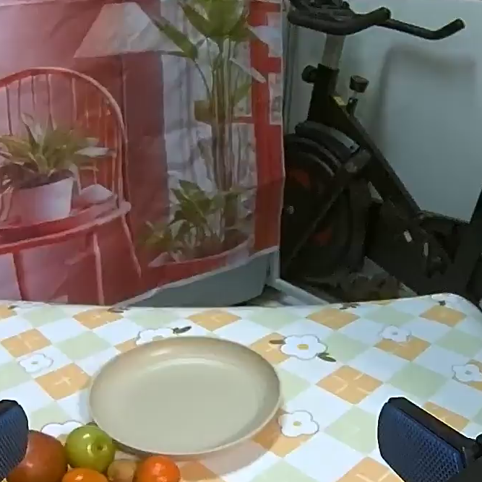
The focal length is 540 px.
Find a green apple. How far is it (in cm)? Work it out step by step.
Location: (89, 445)
Edge pixels: (66, 442), (115, 452)
Span in pixels = sqrt((115 - 66)^2 + (452 - 442)^2) = 50 px
Actual span ≈ 4.4 cm
Depth = focal length * actual span / span in pixels = 540 * 4.4 / 50 = 47.5 cm
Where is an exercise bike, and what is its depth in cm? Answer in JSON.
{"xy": [350, 210], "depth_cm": 149.6}
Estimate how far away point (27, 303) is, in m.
0.776
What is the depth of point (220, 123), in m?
1.361
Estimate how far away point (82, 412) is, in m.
0.548
